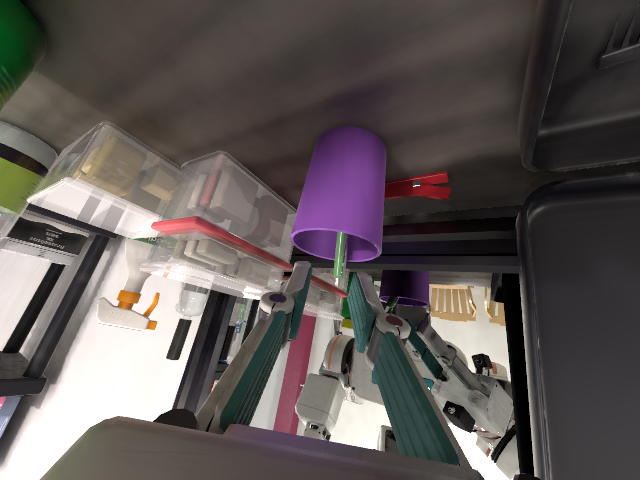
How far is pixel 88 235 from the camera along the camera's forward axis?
2.551 feet

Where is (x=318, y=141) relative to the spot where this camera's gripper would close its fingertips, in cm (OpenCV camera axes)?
(-0.9, -12.9, 6.5)

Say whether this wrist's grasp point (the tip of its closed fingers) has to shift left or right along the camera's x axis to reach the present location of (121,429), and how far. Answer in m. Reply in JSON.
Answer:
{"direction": "left", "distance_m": 0.040}

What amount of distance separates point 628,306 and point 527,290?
0.211 ft

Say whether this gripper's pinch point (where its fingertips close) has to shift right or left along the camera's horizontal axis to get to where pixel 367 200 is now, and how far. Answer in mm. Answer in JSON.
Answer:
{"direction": "right", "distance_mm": 30}

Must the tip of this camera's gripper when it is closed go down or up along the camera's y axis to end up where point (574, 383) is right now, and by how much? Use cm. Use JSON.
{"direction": "down", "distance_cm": 6.3}

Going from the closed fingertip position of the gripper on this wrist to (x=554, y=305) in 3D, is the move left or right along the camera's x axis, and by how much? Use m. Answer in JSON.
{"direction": "right", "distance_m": 0.167}

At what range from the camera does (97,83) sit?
0.221 m

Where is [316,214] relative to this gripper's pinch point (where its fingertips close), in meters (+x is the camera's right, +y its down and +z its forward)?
(-0.010, -0.055, 0.020)

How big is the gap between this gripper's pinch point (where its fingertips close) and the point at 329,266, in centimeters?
19.1

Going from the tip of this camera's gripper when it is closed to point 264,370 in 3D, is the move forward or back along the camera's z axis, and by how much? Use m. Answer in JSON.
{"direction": "back", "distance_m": 0.078}

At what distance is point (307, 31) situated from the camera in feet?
0.503

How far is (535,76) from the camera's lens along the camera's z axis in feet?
0.419

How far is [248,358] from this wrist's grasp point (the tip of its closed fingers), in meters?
0.090

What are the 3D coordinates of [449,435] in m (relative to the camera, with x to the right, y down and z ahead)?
(0.037, 0.056, 0.071)

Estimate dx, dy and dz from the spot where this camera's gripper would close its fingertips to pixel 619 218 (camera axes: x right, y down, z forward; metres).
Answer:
(0.206, -0.051, 0.008)

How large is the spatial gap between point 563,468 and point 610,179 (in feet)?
0.635

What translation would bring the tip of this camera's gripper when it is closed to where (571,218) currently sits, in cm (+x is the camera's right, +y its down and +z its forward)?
(18.5, -5.3, 2.1)

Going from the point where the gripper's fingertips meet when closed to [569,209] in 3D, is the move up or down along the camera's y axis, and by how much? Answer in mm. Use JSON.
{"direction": "up", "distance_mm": 60}
